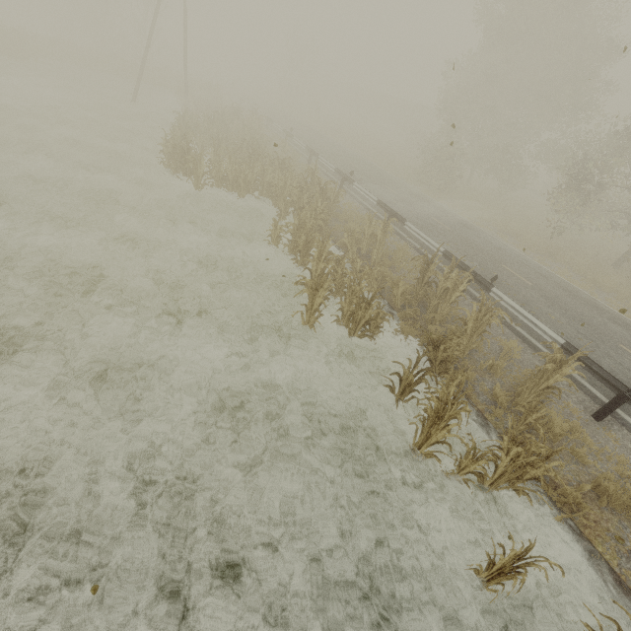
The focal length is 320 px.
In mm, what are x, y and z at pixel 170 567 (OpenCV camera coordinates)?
(-1847, 3200, 4008)

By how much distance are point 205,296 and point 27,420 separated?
449 cm

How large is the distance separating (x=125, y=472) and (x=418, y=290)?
811 cm

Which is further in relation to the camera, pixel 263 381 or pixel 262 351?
pixel 262 351

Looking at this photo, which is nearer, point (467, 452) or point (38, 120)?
point (467, 452)

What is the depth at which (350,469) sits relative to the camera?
565 centimetres

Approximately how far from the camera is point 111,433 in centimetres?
514

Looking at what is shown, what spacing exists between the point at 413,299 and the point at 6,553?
963 cm

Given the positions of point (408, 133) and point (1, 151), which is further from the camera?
point (408, 133)

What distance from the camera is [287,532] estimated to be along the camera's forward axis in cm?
463

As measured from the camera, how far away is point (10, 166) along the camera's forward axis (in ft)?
37.7

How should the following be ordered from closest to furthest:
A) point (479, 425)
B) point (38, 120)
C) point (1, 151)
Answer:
point (479, 425) < point (1, 151) < point (38, 120)

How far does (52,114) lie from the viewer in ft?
57.4

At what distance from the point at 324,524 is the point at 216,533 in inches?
62.9

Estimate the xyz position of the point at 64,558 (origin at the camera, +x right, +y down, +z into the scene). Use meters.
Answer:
(-3.05, 2.95, 3.83)

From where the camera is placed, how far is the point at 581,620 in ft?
14.0

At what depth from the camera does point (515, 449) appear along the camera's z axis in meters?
5.15

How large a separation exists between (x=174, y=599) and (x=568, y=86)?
1239 inches

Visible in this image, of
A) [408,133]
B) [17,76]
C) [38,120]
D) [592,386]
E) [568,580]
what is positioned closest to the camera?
[568,580]

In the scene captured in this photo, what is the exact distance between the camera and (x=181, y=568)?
4.03 meters

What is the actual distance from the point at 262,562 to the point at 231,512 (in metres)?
0.79
